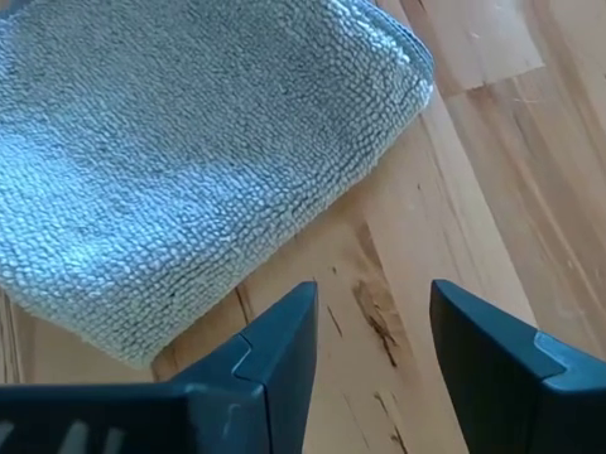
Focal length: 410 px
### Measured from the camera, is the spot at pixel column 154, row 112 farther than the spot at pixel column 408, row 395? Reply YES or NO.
YES

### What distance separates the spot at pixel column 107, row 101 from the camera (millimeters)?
165mm

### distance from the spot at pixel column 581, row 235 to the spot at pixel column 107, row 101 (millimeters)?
184mm

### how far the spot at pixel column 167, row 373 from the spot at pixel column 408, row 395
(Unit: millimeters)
83mm

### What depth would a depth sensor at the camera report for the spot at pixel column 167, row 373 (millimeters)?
146mm

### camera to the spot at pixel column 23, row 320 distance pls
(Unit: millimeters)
157mm

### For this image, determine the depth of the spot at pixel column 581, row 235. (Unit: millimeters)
138mm

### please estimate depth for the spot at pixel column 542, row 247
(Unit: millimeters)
139mm

